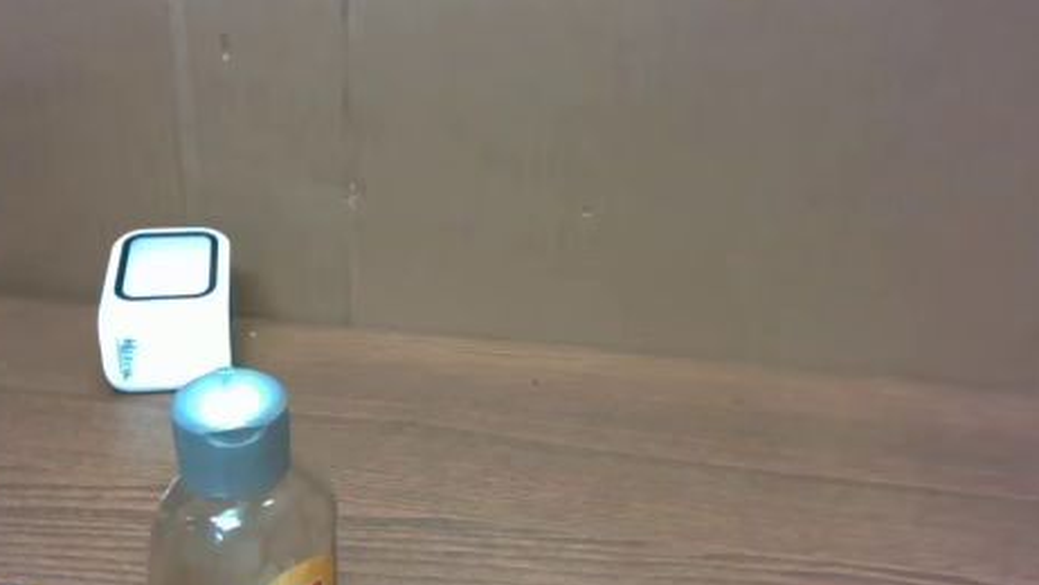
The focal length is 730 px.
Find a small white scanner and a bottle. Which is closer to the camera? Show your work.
Small white scanner: pixel (165, 284), depth: about 53.4 cm
Bottle: pixel (241, 545), depth: about 19.7 cm
Depths: 19.7 < 53.4
Answer: bottle
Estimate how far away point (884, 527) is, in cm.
41.3
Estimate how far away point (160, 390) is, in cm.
52.8
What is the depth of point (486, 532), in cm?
40.0
